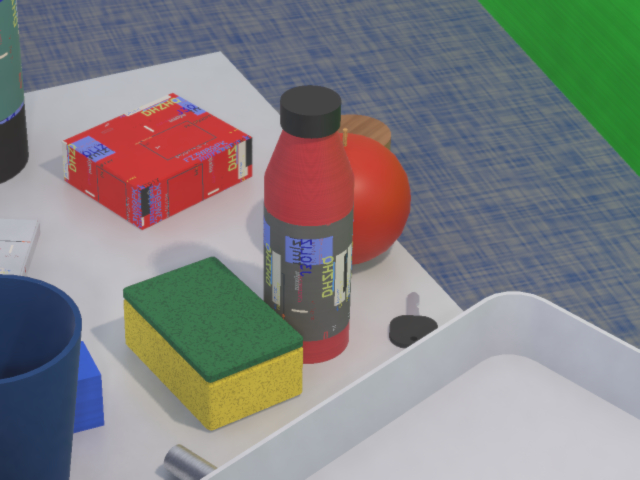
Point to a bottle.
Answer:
[310, 223]

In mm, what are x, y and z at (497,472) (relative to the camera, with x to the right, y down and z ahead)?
(86, 113, 875)

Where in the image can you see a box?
(157, 160)

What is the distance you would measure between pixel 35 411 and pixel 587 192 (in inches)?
17.09

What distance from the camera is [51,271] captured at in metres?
1.012

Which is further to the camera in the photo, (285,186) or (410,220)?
(410,220)

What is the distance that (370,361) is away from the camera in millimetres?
950

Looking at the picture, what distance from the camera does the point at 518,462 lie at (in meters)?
0.881

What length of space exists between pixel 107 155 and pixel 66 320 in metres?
0.256

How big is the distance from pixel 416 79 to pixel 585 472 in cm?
40.4

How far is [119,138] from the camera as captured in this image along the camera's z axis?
107.7 centimetres

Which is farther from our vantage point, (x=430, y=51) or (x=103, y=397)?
(x=430, y=51)

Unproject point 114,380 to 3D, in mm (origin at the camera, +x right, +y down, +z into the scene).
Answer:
(-106, 73, 933)

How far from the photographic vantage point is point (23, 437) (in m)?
0.792

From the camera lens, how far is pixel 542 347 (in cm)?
94.0

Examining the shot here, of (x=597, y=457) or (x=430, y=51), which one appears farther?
(x=430, y=51)

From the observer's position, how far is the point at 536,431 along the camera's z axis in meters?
0.901

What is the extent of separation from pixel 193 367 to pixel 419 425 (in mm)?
117

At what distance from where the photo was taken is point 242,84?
1194 mm
